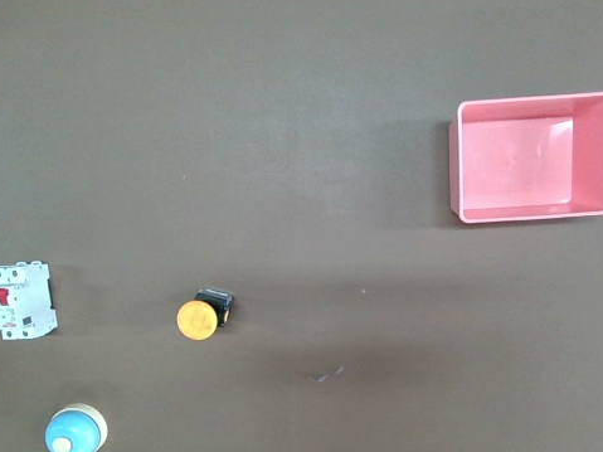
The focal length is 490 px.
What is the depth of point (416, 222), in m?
0.525
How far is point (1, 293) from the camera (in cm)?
47.8
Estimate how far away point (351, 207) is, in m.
0.523
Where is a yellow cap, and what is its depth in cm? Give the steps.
Pixel: (197, 321)
Endpoints: (176, 319), (217, 319)
Size in the image = 217 - 176 = 41 px
Real size ≈ 3.9 cm
Depth = focal length × real size / size in the image = 490 × 3.9 / 41 = 46.6 cm
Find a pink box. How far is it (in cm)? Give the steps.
Pixel: (530, 158)
Endpoints: (531, 98), (539, 218)
Size in the image = √((539 - 531)² + (218 - 98)²) = 120 px
Real size ≈ 11.5 cm
Depth = focal length × real size / size in the image = 490 × 11.5 / 120 = 47.0 cm
